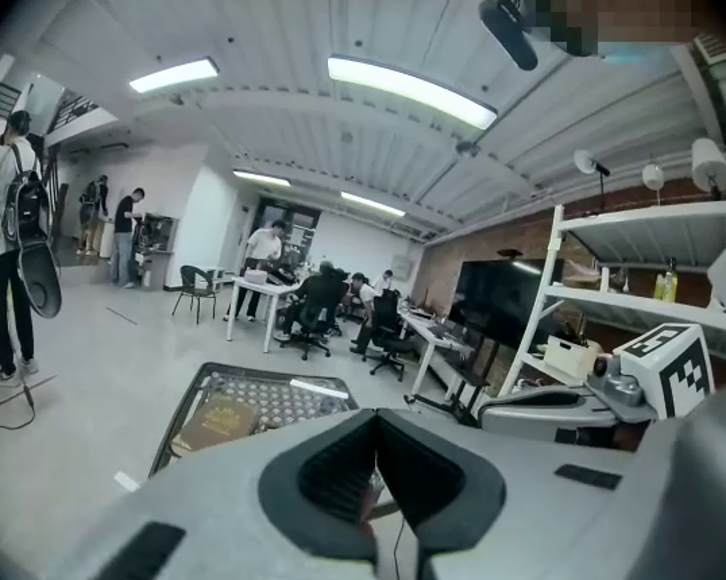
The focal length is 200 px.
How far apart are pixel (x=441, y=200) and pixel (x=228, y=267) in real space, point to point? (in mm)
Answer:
approximately 5093 mm
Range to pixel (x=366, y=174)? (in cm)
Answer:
approximately 337.9 cm
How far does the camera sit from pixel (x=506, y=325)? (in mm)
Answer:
approximately 1402 mm
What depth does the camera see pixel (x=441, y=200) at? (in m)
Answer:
approximately 3.374 m
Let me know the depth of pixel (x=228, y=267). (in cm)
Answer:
approximately 474.5 cm
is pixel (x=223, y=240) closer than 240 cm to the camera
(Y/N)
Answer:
N
